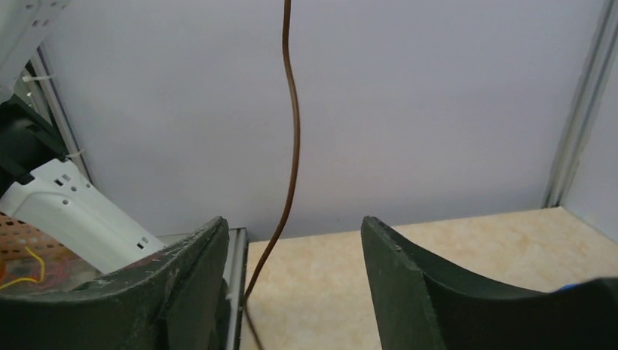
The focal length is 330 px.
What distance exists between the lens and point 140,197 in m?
0.678

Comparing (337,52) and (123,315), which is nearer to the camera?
(123,315)

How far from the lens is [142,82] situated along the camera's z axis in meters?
0.579

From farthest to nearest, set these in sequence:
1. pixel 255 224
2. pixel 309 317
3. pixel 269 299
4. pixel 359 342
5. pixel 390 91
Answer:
1. pixel 255 224
2. pixel 390 91
3. pixel 269 299
4. pixel 309 317
5. pixel 359 342

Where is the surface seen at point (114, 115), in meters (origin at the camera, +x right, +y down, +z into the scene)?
(-0.361, -0.110, 0.599)

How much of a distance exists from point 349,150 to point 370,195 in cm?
12.1

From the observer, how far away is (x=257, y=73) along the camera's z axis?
1.948 feet

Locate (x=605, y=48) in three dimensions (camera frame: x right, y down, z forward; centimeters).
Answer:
(56.0, -23.8, 61.8)

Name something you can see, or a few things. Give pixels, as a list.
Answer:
- cable (296, 145)

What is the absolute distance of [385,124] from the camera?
66.0 centimetres

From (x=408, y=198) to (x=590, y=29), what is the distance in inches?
18.33

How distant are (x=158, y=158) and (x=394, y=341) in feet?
2.099

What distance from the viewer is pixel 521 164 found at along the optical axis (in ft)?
2.399

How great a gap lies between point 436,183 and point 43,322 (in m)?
0.758

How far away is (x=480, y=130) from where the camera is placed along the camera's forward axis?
0.687 metres

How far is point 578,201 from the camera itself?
0.718 meters

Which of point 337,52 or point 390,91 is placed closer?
point 337,52

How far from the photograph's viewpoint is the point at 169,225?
715 mm
